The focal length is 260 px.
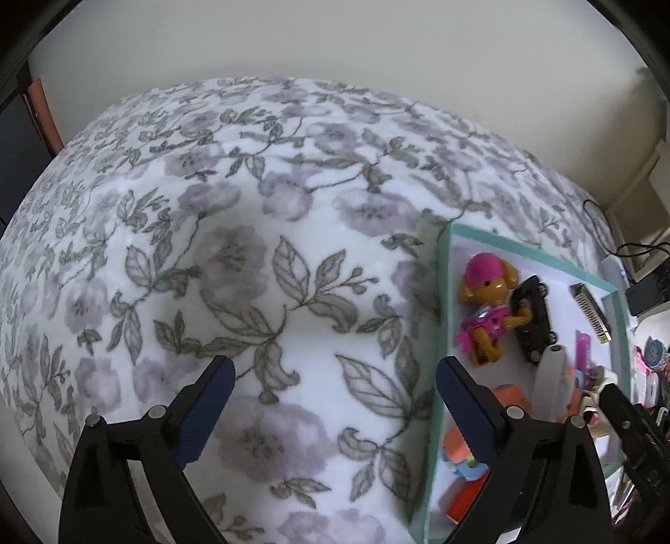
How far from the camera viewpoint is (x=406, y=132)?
28.1 centimetres

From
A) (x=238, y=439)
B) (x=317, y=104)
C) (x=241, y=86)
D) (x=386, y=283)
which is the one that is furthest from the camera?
(x=241, y=86)

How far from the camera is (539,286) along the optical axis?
0.504 feet

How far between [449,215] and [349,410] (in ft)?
0.629

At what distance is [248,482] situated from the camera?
0.396ft

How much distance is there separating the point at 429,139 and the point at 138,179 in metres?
0.370

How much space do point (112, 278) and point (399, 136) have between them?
350 mm

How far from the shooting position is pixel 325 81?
0.347 metres

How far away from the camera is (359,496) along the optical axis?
12.3 cm

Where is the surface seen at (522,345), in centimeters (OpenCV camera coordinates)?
(15.4, 4.7, 16.5)

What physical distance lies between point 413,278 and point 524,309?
90 millimetres

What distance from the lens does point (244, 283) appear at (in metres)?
0.178

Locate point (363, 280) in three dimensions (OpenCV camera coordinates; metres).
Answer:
(0.022, -0.005, 0.186)

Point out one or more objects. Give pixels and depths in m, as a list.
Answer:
- tray (447,314): 0.151 m
- floral blanket (210,251): 0.187 m

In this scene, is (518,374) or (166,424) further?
(518,374)

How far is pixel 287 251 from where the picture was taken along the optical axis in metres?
0.192

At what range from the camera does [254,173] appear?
226 mm

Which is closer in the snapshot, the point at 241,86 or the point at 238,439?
the point at 238,439
